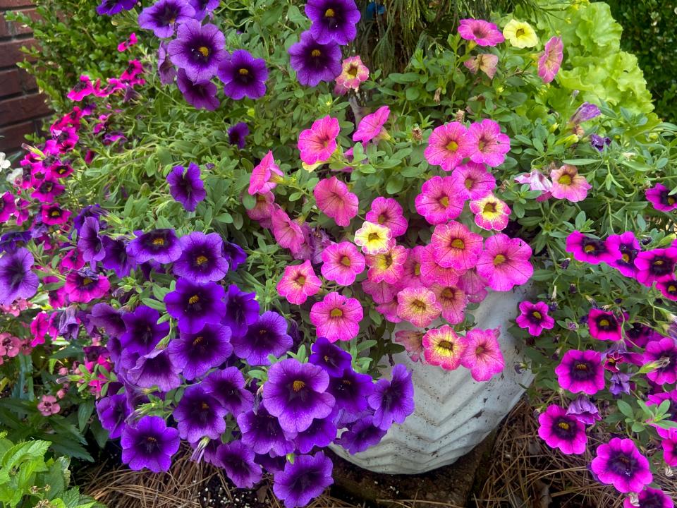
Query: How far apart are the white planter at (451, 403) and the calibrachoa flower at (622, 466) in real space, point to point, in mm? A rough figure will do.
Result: 168 millimeters
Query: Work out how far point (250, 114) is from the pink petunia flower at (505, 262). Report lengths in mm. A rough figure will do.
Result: 311 millimeters
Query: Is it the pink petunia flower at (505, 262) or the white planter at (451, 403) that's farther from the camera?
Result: the white planter
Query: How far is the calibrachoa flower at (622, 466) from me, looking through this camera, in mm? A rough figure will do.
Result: 689 millimeters
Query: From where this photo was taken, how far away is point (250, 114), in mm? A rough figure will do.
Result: 828 millimeters
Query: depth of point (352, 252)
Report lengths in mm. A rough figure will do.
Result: 666 millimeters
